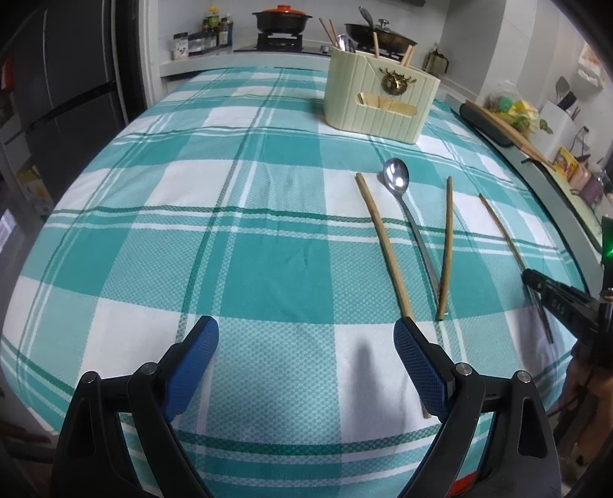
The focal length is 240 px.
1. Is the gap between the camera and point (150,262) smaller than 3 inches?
No.
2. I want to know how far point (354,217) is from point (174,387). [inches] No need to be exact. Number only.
7
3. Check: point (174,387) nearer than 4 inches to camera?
Yes.
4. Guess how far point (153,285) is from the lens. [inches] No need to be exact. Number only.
6
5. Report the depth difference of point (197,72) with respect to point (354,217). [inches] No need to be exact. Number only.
15
